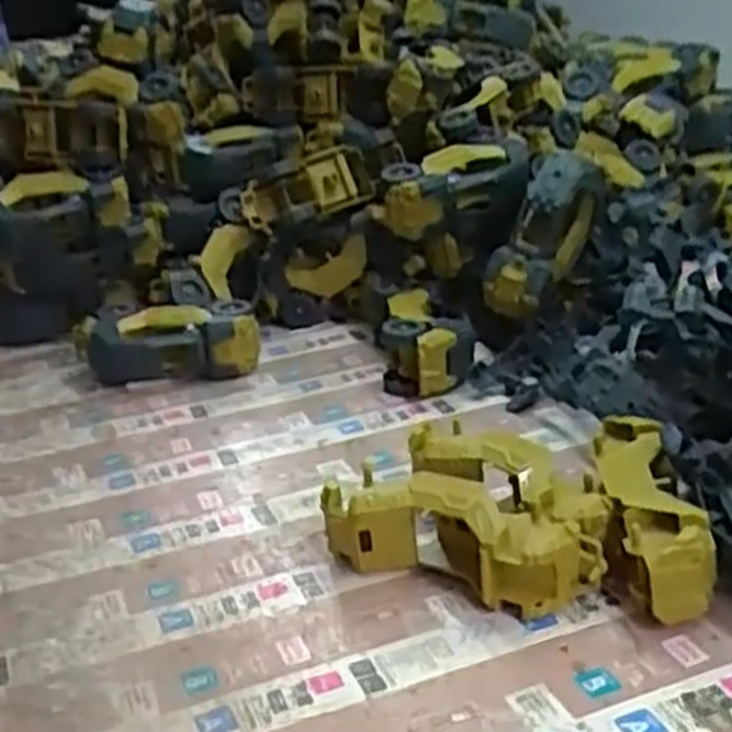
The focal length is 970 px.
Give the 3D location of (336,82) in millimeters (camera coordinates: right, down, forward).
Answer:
(-36, -337, 1186)

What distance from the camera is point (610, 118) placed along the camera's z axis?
117.0 centimetres

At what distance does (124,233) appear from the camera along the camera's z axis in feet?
3.548

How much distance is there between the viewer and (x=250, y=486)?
740mm

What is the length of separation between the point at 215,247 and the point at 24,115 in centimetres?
26.0

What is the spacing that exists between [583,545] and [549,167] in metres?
0.459

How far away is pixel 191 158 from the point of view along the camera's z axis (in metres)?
1.176

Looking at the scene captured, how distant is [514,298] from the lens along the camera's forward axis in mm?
924

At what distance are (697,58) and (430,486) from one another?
3.200 feet

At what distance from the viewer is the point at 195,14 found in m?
1.409

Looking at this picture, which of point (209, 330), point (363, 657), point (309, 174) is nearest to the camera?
point (363, 657)

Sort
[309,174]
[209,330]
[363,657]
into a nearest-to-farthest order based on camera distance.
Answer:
[363,657] < [209,330] < [309,174]

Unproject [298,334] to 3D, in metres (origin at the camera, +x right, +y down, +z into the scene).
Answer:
(-0.072, -0.033, 1.042)

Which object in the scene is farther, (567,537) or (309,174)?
(309,174)

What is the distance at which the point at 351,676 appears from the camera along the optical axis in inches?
20.44

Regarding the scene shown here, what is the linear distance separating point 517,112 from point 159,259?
428 mm

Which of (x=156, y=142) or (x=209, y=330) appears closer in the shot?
(x=209, y=330)

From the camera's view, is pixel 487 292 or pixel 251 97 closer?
pixel 487 292

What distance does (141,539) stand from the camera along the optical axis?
670 millimetres

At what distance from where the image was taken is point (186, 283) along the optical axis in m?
1.000

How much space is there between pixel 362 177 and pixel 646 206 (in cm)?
28.5

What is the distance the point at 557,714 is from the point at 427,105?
0.772 metres

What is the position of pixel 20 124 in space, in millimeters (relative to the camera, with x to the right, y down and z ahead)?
(-379, -264, 1067)
